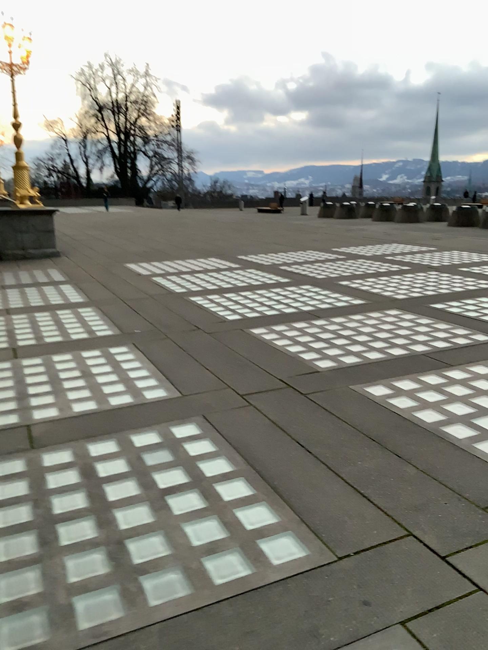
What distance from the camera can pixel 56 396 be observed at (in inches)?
165

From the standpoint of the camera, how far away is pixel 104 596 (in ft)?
7.18

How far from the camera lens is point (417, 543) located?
2.41 metres

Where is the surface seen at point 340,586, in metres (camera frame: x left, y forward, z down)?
(-0.39, 2.16, 1.07)

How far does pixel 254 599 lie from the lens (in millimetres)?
2111

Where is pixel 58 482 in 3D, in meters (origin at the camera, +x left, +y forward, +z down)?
(1.00, 2.95, 0.90)

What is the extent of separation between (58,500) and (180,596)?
38.0 inches

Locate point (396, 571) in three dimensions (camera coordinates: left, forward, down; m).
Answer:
(-0.63, 2.24, 1.05)

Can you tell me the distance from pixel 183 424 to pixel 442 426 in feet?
5.70

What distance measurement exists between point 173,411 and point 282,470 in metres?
1.14

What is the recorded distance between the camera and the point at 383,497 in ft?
9.09

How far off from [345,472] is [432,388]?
1569 millimetres

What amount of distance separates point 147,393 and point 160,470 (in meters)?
1.23

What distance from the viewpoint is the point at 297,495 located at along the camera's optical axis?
2814 mm

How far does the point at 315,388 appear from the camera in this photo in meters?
4.33

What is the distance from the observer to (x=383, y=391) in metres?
4.23

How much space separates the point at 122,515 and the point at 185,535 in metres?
0.36

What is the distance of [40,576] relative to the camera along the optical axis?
225 cm
